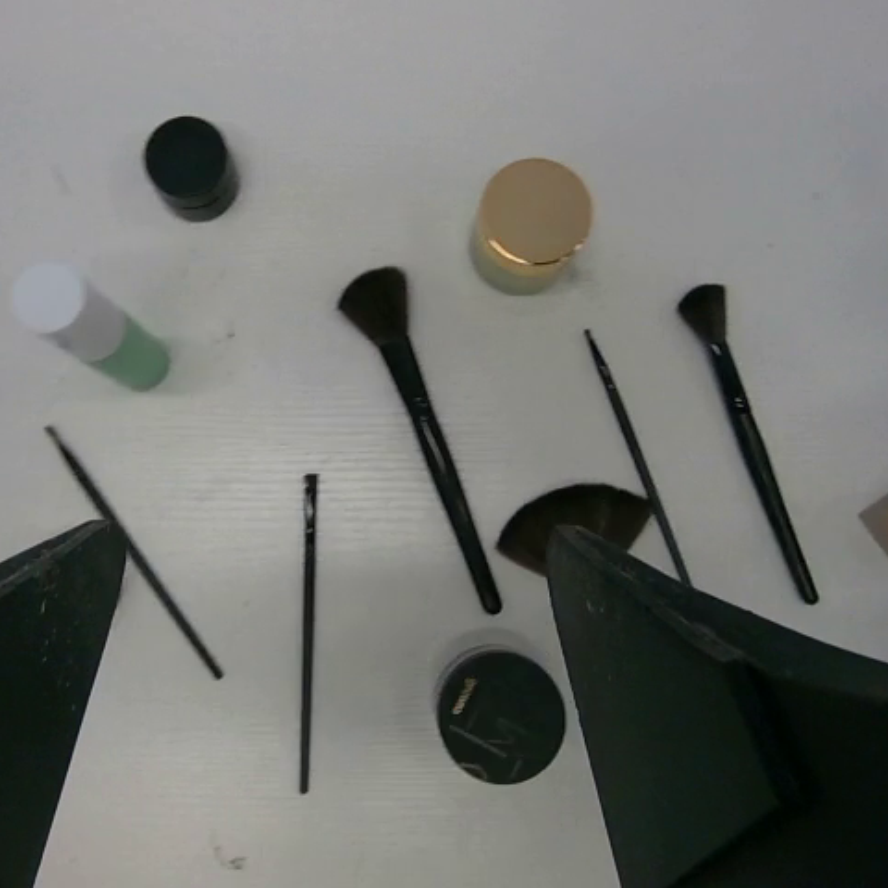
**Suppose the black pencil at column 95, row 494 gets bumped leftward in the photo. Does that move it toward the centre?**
no

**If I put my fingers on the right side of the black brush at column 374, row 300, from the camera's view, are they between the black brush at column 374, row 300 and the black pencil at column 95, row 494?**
no

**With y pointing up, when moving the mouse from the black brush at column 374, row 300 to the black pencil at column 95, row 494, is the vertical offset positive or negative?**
negative

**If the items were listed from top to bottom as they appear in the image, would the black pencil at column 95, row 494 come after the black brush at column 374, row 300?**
yes

